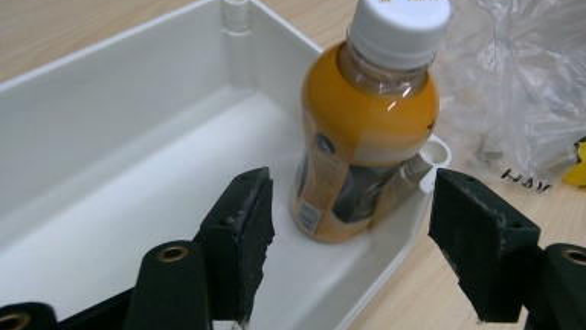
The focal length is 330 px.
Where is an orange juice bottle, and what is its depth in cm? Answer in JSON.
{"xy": [370, 95], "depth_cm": 11.9}
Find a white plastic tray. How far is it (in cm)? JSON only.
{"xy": [133, 130], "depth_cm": 24.3}
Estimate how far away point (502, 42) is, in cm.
24.5
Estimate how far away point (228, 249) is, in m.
0.070
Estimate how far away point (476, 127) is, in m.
0.256
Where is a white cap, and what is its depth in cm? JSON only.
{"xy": [400, 17], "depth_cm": 9.8}
